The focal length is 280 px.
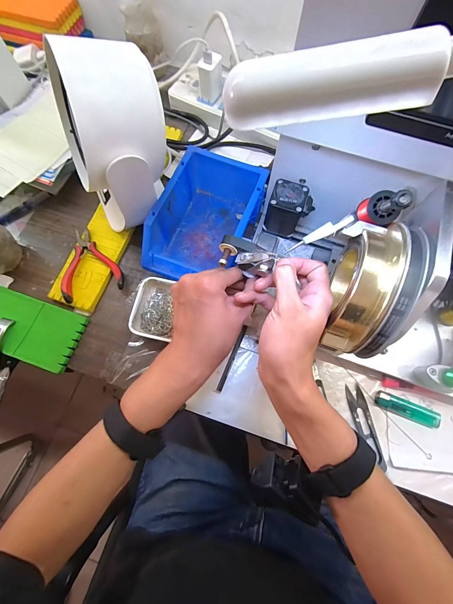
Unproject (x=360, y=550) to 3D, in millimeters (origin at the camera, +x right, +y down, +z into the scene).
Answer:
(115, 213, 243)

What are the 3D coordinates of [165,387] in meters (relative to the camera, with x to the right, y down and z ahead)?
(-0.057, 0.080, 0.265)

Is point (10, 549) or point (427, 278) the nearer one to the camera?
point (427, 278)

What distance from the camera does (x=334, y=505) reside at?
0.810 ft

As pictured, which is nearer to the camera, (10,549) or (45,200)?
(10,549)

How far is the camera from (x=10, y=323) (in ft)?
1.283

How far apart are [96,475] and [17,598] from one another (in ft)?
0.323

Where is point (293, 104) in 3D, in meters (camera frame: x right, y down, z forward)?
(0.025, -0.073, 0.104)

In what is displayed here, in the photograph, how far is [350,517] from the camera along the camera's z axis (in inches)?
9.50

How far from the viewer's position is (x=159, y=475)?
1.513 feet

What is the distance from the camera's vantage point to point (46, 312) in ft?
1.315

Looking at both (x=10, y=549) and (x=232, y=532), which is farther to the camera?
(x=232, y=532)

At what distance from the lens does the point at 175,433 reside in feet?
1.554

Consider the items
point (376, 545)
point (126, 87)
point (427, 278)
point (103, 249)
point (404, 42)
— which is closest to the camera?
point (404, 42)

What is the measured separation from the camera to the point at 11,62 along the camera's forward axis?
17.06 inches

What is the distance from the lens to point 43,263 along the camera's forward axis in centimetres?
43.7

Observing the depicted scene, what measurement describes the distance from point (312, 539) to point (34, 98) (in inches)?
32.24

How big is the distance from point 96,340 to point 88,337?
0.040ft

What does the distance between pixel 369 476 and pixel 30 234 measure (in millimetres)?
547

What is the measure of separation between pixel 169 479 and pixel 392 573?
320 millimetres

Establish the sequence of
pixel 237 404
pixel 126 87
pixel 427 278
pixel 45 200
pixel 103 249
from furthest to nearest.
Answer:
1. pixel 45 200
2. pixel 103 249
3. pixel 237 404
4. pixel 126 87
5. pixel 427 278

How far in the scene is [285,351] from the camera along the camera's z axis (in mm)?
230

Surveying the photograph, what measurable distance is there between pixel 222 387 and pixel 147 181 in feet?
0.910
